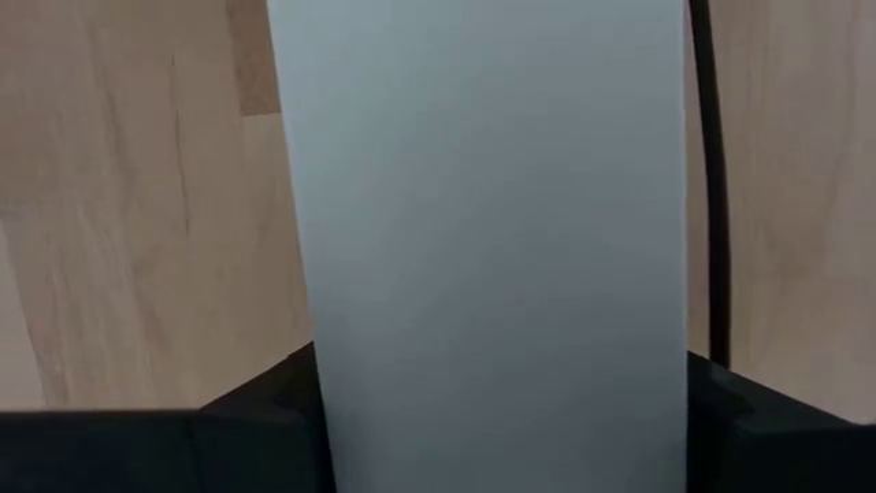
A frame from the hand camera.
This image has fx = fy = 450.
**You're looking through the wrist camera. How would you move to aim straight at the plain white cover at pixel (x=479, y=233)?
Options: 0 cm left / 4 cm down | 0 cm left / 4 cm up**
0 cm left / 4 cm up

